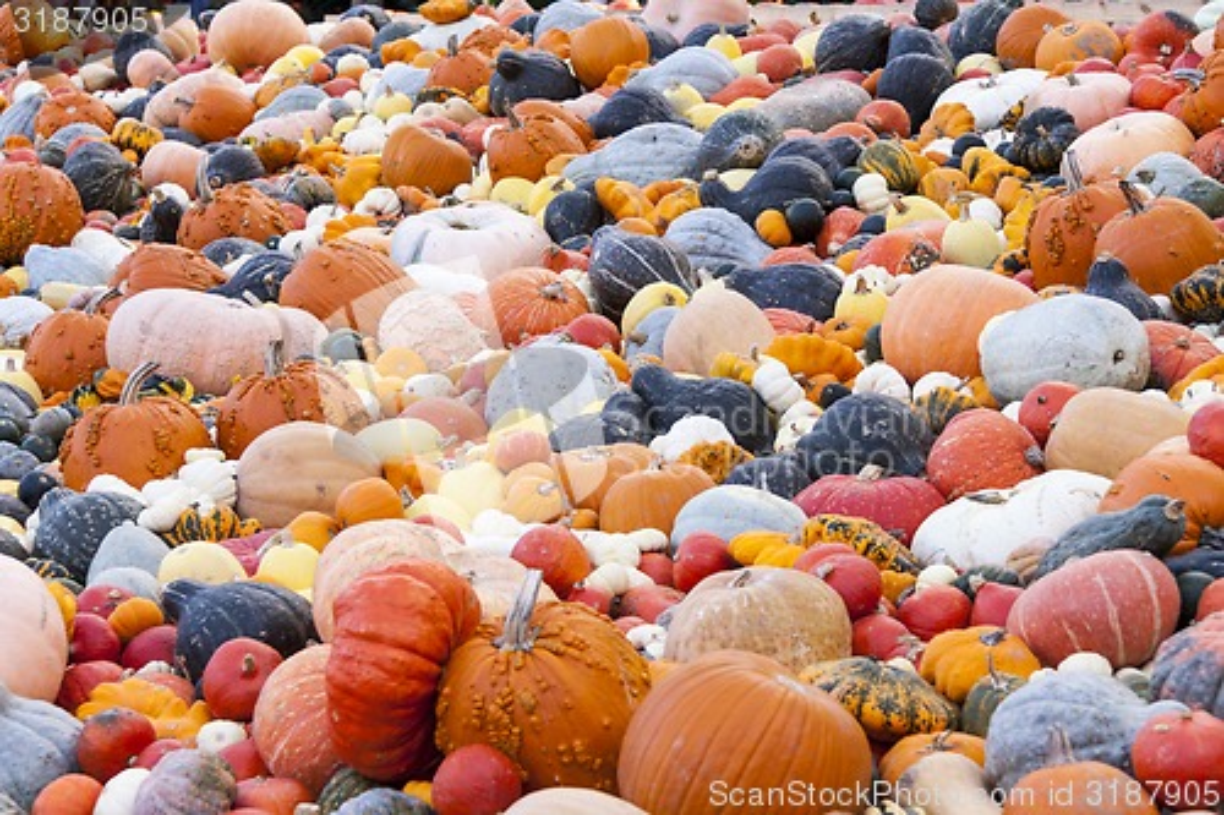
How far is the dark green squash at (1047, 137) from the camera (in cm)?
802.3
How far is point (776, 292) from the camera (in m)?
7.129
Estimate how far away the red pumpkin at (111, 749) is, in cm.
429.3
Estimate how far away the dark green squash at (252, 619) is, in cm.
482.0
